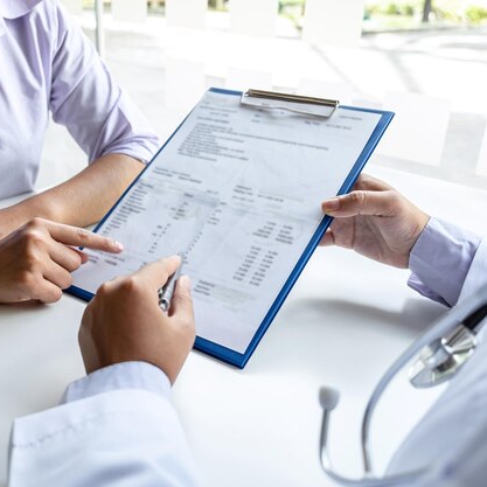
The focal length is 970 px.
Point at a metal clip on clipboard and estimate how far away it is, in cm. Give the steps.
Position in the image: (290, 103)
Endpoints: (241, 96), (336, 109)
Apparent span = √((336 − 241)² + (109 − 96)²) = 96 px
Physical span ≈ 11.2 cm
Distance = focal length × physical span ÷ apparent span = 970 × 11.2 ÷ 96 = 113.2 cm
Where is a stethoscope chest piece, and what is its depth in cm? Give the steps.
Position in the image: (443, 357)
Endpoints: (411, 384), (473, 333)
Apparent span = √((473 − 411)² + (384 − 333)²) = 80 px
Physical span ≈ 5.9 cm
Distance = focal length × physical span ÷ apparent span = 970 × 5.9 ÷ 80 = 71.5 cm
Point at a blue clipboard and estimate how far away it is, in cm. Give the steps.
Position in the image: (301, 261)
Endpoints: (194, 347), (388, 111)
Apparent span = √((388 − 194)² + (347 − 111)²) = 306 px
Physical span ≈ 30.0 cm
Distance = focal length × physical span ÷ apparent span = 970 × 30.0 ÷ 306 = 95.1 cm
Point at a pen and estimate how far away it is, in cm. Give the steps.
Position in the image: (169, 287)
Endpoints: (160, 308), (181, 256)
Apparent span = √((181 − 160)² + (308 − 256)²) = 56 px
Physical span ≈ 5.5 cm
Distance = focal length × physical span ÷ apparent span = 970 × 5.5 ÷ 56 = 95.3 cm
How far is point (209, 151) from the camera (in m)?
1.12
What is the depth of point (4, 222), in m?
1.19
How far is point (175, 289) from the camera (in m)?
0.94
